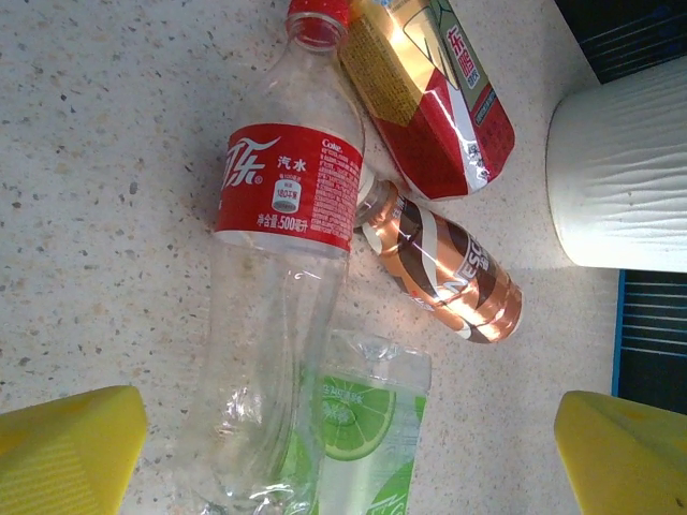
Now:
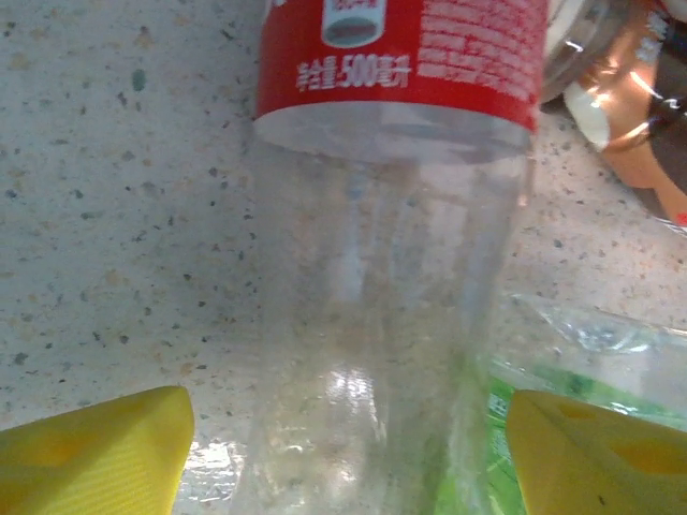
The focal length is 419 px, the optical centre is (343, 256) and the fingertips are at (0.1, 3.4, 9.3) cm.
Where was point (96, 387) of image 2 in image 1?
[74, 383]
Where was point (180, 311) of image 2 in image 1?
[138, 333]
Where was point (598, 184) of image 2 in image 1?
[377, 272]
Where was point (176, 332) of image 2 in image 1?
[133, 347]
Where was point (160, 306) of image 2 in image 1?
[126, 329]
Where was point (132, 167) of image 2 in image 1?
[121, 239]
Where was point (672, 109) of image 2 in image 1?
[407, 240]
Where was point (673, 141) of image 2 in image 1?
[408, 255]
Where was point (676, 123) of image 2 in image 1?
[409, 247]
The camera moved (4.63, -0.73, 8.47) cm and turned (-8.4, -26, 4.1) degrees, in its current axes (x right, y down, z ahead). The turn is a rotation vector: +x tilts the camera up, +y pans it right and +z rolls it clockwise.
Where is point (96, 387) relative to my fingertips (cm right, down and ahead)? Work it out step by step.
Match in image 1: (74, 383)
Lens distortion: small
With the camera's turn undone = (74, 383) rotated by (8.4, 26, -4.1) degrees = (304, 313)
Shift in x = 304 − 96 = 208 px
Pixels from centre = 304 − 343 = -39 px
Depth = (focal length × move right − pixels from centre × move ahead) / shift = (419 × 4.63 − (-39) × 8.47) / 208 = (1939.97 − (-330.33)) / 208 = 2270.3 / 208 = 10.9 cm
Right of the camera = (x − centre x) × depth / focal length = (96 − 343) × 10.9 / 419 = -6.4 cm
Down from the camera = (y − centre y) × depth / focal length = (387 − 256) × 10.9 / 419 = 3.4 cm
Offset = (right, down, depth) − fingertips = (-6.4, 3.4, 10.9) − (0.1, 3.4, 9.3) = (-6.5, 0.0, 1.6) cm
Between the fingers? no
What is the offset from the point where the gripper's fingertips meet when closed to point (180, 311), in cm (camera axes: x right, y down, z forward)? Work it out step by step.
Match in image 1: (138, 333)
Lens distortion: small
With the camera's turn undone = (138, 333) rotated by (8.4, 26, -4.1) degrees = (347, 272)
Shift in x = 347 − 180 = 167 px
Pixels from centre = 347 − 343 = 4 px
Depth = (focal length × move right − pixels from centre × move ahead) / shift = (419 × 4.63 − 4 × 8.47) / 167 = (1939.97 − 33.88) / 167 = 1906.09 / 167 = 11.4 cm
Right of the camera = (x − centre x) × depth / focal length = (180 − 343) × 11.4 / 419 = -4.4 cm
Down from the camera = (y − centre y) × depth / focal length = (311 − 256) × 11.4 / 419 = 1.5 cm
Offset = (right, down, depth) − fingertips = (-4.4, 1.5, 11.4) − (0.1, 3.4, 9.3) = (-4.5, -1.9, 2.1) cm
Between the fingers? no
